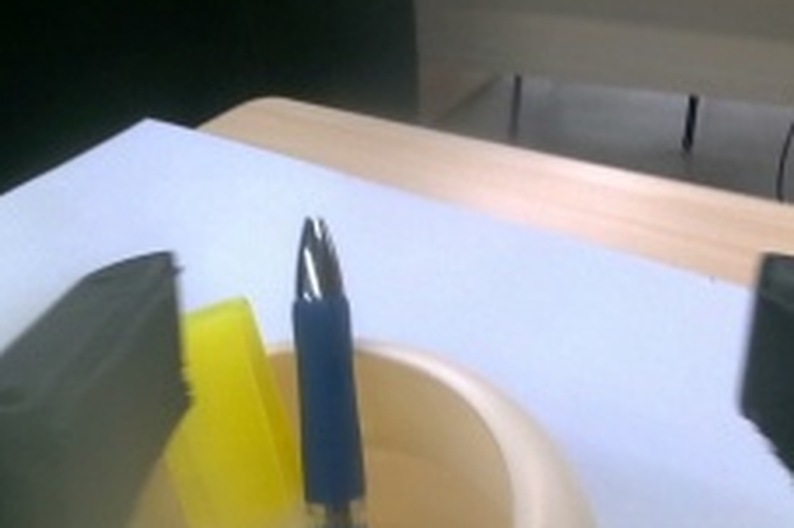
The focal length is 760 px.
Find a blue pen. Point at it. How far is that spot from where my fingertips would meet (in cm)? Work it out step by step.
Where the fingertips would meet: at (454, 291), depth ≈ 11.2 cm
Blue pen: at (320, 309), depth ≈ 14.1 cm
Forward = object depth − fingertip depth = 14.1 − 11.2 = 2.9 cm
Right of the fingertips ≈ -2.3 cm
Down from the fingertips ≈ 0.5 cm
Straight-line distance = √(forward² + right² + down²) = √(2.9² + (-2.3)² + 0.5²) = 3.7 cm
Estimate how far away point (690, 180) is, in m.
1.616
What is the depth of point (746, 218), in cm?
37.2
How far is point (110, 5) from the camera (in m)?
0.799
